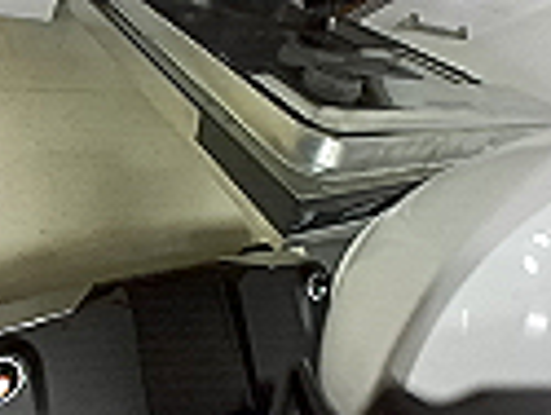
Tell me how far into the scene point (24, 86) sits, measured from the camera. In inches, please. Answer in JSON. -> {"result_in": 30.1}
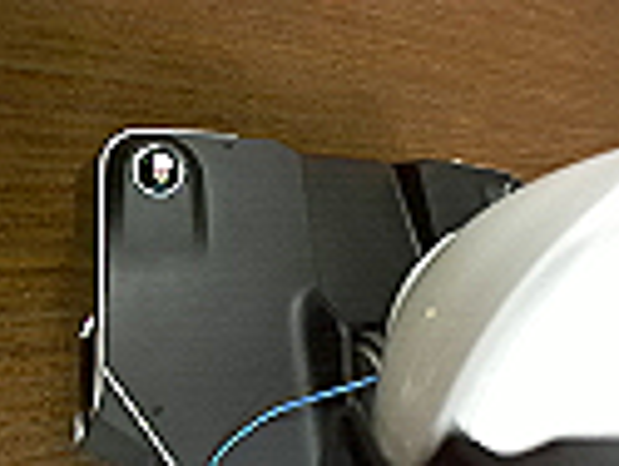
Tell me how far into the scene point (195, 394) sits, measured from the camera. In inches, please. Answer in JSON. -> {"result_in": 16.1}
